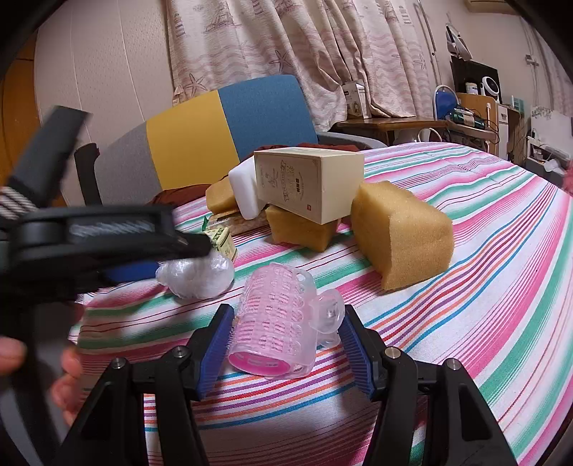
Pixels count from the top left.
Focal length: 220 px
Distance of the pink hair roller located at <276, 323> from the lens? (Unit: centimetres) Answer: 10.5 centimetres
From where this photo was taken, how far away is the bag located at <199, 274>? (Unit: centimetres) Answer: 16.0 centimetres
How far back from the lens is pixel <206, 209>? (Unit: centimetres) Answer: 36.2 centimetres
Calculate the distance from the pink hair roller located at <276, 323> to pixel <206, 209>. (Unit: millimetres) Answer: 308 millimetres
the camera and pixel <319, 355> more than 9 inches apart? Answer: No
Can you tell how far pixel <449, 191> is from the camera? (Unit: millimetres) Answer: 228 millimetres
